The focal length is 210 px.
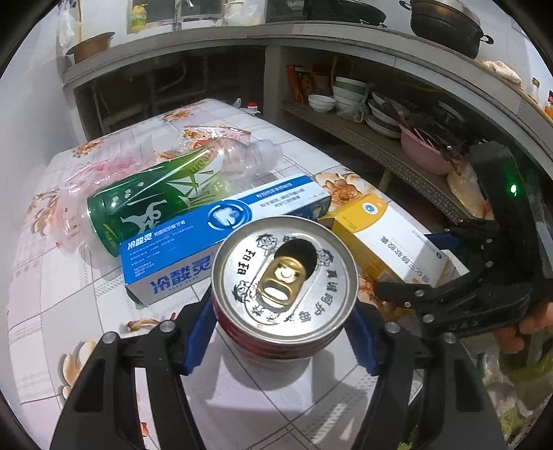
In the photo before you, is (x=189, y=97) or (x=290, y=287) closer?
(x=290, y=287)

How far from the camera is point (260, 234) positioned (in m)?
0.103

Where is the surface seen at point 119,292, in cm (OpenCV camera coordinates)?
(-14.5, 5.3, 15.1)

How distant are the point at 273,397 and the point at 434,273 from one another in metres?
0.167

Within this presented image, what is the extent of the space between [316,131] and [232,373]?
4.135ft

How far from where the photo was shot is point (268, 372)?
12.7cm

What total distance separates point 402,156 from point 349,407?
73.3 cm

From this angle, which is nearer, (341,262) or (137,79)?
(341,262)

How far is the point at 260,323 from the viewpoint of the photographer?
7.8 cm

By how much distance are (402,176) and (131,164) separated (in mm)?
722

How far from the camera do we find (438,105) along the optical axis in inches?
22.05

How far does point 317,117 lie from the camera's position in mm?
792

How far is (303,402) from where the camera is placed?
0.113 m

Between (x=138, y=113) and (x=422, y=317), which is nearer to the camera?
(x=422, y=317)

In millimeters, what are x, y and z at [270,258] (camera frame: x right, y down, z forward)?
(-3, 11, 97)

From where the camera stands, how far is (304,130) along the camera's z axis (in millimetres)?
1094

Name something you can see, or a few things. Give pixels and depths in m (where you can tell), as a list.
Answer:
- red milk can (283, 273): 0.091 m
- pink basin (425, 152): 0.516 m
- flowered table (69, 311)
- blue toothpaste box (207, 239): 0.157 m
- crushed green-labelled bottle (152, 200): 0.158 m

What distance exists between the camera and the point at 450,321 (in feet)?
0.281
